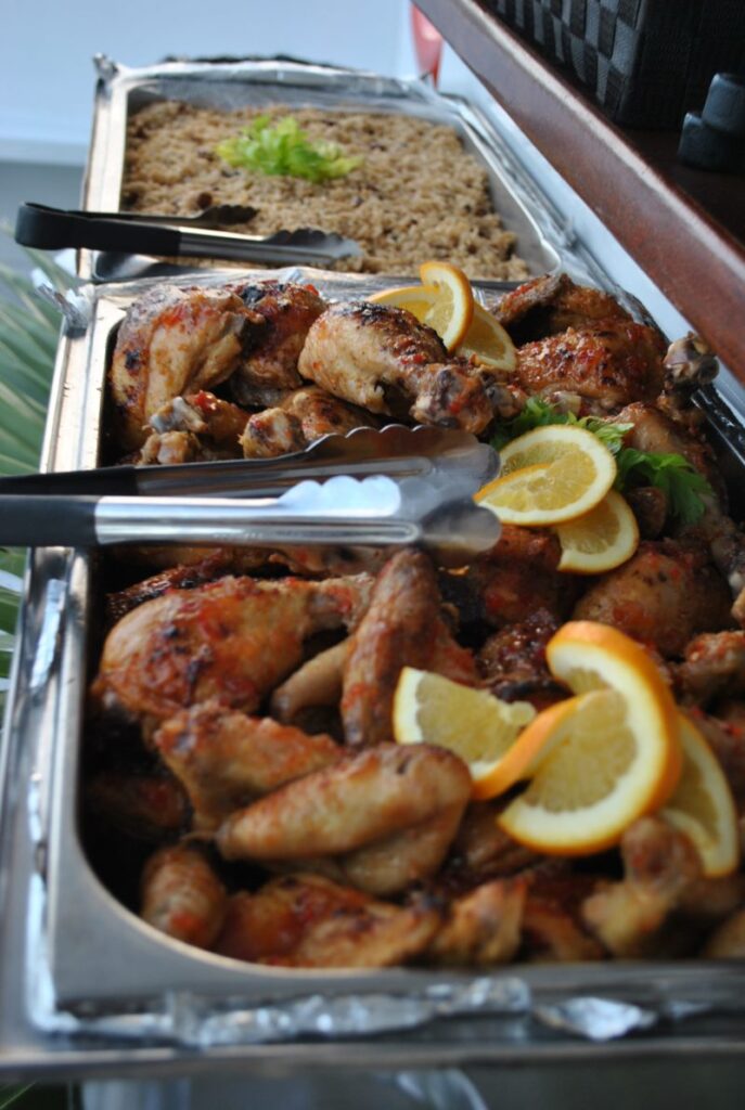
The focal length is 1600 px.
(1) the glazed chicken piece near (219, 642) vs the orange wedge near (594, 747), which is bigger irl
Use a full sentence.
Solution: Physically, out of the orange wedge near (594, 747) and the glazed chicken piece near (219, 642), the larger is the glazed chicken piece.
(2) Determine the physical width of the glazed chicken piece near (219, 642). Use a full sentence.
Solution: To grasp the glazed chicken piece near (219, 642), the gripper must open about 5.0 cm.
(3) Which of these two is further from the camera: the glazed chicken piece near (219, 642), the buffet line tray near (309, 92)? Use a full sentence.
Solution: Between the glazed chicken piece near (219, 642) and the buffet line tray near (309, 92), the more distant from the lens is the buffet line tray.
